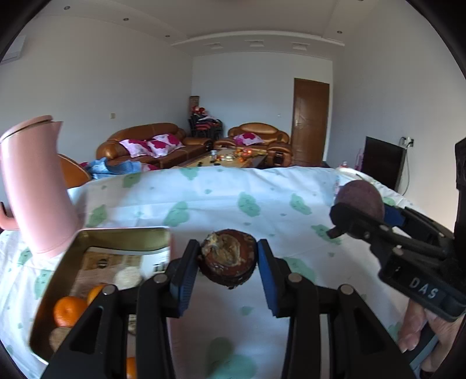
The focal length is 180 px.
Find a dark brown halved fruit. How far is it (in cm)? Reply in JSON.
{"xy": [228, 257], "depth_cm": 10.2}
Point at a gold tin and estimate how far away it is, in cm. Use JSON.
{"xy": [87, 236], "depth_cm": 19.7}
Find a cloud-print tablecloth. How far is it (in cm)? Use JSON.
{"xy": [233, 198], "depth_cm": 37.6}
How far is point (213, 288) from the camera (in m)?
0.190
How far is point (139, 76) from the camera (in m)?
2.370
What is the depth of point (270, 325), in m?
0.144
